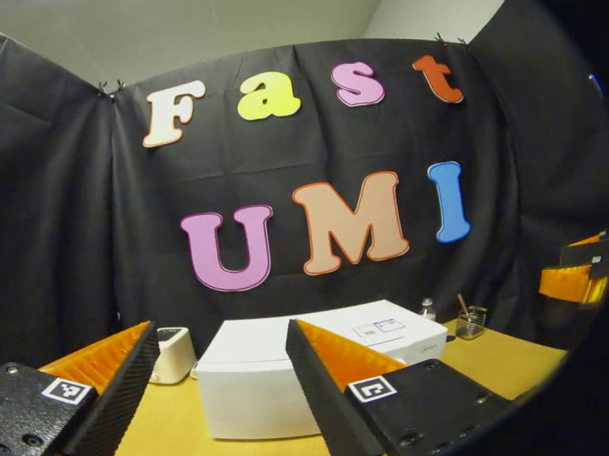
At what distance from the camera does point 280,173 appear (millimeters)? Roughly is fine.
It's 810 mm away.
Estimate the camera's range to point 133,49. (Unit: millimeters) Roughly is fine.
Around 905 mm.
the depth at point 425,184 (millimeters)? Roughly is fine.
Somewhere near 835 mm.
what's the real distance point 111,28 to point 280,173
(Unit: millimeters) Roughly is fine.
That's roughly 1346 mm.
camera to point 54,270 longer than camera to point 395,98?
No
Is point 282,104 less than 400 mm out from the lens?
No
Tell me the distance between the camera and point 111,28. (Unit: millimeters) Roughly is fine.
Depth: 779 mm.
